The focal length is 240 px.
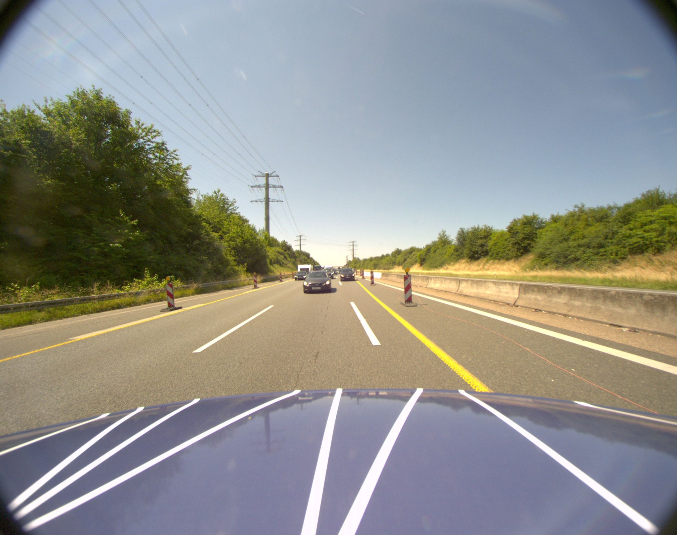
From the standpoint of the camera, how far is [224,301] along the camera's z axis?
13.7 metres

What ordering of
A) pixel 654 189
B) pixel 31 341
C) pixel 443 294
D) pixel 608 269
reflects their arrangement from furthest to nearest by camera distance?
pixel 654 189
pixel 608 269
pixel 443 294
pixel 31 341

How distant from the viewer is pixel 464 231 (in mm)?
58079

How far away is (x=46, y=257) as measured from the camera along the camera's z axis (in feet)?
44.3

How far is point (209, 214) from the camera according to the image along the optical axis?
3396cm

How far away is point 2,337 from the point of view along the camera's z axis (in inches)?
285

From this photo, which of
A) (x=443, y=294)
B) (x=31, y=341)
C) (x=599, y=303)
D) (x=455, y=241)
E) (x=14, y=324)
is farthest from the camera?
(x=455, y=241)

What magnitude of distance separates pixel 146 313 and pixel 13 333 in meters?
3.57

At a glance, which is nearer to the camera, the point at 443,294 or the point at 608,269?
the point at 443,294

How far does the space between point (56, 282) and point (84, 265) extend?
7.07 feet

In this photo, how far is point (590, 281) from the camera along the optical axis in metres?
21.5

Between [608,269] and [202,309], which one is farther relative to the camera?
[608,269]

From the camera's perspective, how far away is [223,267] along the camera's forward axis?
27.2 m

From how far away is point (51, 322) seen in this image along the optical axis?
29.6ft

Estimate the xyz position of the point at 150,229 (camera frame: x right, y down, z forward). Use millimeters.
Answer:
(-17074, -3682, 21385)

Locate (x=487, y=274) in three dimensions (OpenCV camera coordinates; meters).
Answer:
(22.93, 0.63, 36.89)

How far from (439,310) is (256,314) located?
6886mm

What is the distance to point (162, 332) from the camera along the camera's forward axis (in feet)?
22.7

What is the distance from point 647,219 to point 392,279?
25.6m

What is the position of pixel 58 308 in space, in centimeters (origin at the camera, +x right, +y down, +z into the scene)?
(-1120, 154, 949)

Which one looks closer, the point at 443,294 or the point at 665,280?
the point at 443,294

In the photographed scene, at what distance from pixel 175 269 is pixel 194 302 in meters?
8.11

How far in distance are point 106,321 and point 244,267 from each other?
1122 inches
